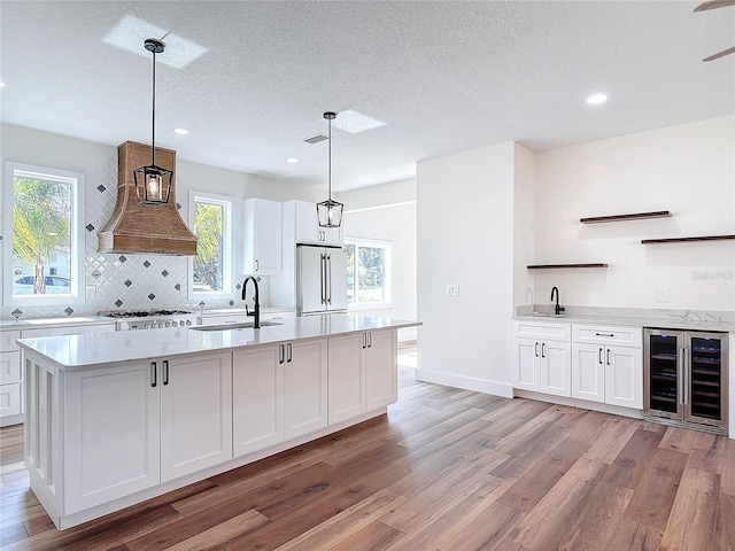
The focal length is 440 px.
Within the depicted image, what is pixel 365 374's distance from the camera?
3.72 meters

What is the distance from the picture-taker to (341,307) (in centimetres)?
643

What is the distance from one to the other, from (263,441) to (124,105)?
288 cm

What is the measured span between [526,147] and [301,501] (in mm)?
4093

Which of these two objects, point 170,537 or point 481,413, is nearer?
point 170,537

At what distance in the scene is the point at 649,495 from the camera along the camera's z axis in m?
2.53

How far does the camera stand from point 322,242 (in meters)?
6.18

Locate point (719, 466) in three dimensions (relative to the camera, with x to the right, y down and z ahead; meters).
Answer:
(2.33, 1.27, 2.91)

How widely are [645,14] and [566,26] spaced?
0.39m

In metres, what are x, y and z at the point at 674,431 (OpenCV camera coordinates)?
(2.51, 1.27, 3.60)

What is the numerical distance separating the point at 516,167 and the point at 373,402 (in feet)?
9.26

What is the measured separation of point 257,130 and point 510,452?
3.54 m

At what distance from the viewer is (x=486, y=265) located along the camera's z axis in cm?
477

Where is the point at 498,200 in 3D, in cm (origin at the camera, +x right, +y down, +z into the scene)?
(140, -80, 467)

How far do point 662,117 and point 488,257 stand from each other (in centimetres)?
197

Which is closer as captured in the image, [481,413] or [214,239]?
[481,413]

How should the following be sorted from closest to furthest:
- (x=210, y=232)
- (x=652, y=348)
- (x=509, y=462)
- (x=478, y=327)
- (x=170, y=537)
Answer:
(x=170, y=537), (x=509, y=462), (x=652, y=348), (x=478, y=327), (x=210, y=232)

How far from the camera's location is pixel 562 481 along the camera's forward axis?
2703 millimetres

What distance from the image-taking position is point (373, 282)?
29.0ft

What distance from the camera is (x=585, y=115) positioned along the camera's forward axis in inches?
150

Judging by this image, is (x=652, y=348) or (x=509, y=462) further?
(x=652, y=348)

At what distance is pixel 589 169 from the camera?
4629 mm

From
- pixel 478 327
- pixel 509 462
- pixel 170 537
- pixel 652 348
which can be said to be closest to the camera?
pixel 170 537
